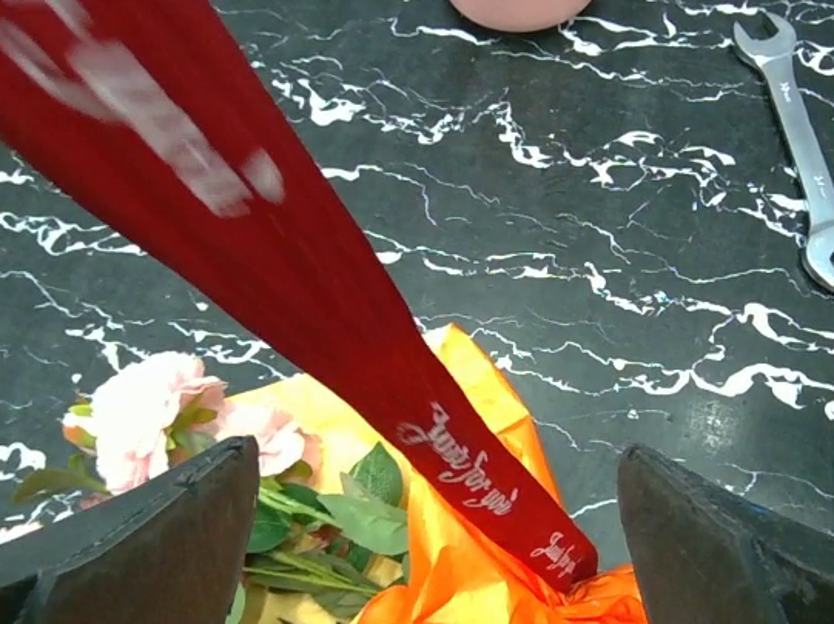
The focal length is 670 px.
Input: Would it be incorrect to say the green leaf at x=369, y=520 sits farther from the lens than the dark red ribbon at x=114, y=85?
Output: no
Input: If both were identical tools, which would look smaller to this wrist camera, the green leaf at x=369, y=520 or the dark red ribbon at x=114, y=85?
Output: the green leaf
